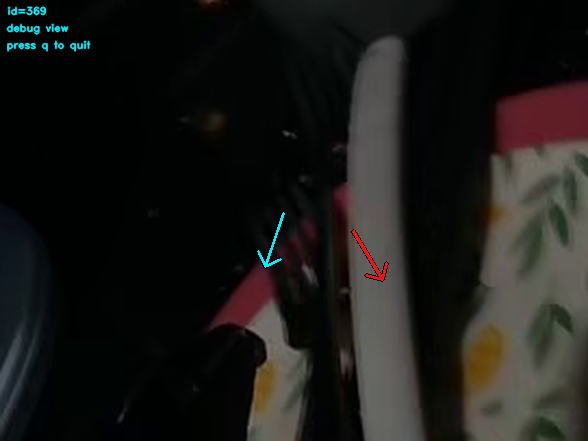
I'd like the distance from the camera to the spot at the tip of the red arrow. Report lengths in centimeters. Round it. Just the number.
21
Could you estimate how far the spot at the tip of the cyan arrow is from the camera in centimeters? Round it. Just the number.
27
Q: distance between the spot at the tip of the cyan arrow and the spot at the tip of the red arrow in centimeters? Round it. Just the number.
7
